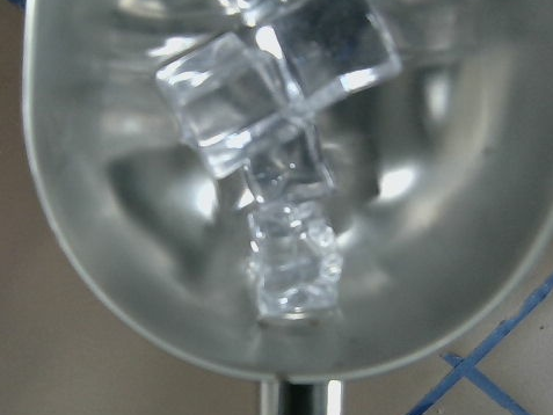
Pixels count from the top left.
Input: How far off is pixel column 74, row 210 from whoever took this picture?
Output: 4.2 in
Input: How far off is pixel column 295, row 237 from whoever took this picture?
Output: 4.1 in
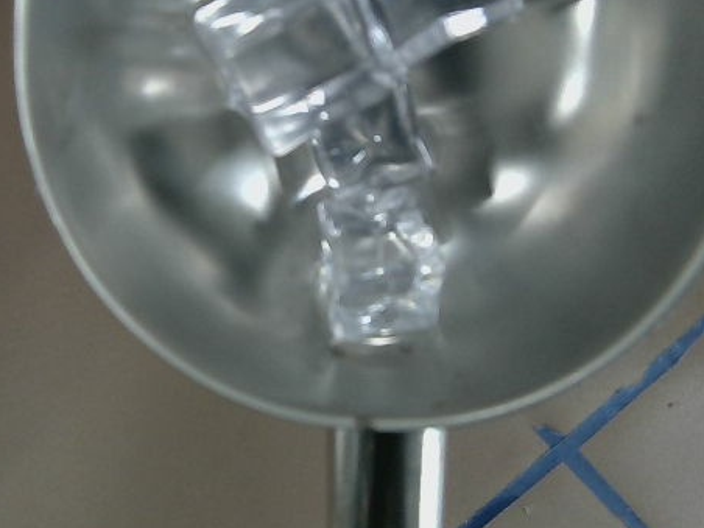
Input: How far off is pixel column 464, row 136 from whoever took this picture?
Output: 4.6 in
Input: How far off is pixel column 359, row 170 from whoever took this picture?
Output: 4.3 in
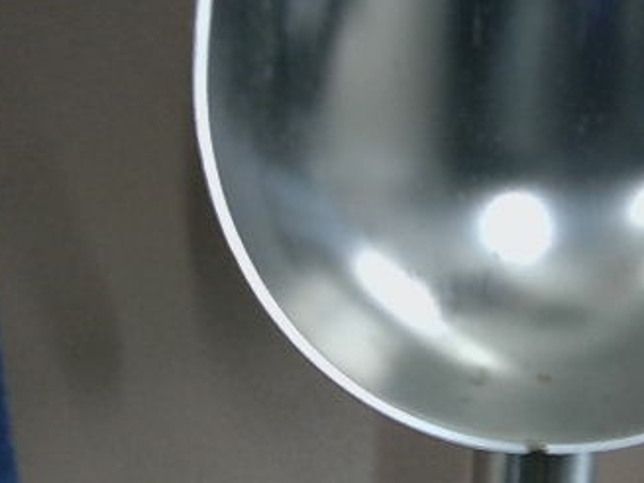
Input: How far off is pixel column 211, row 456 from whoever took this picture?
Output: 7.2 in
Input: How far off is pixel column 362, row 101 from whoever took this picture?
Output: 5.7 in
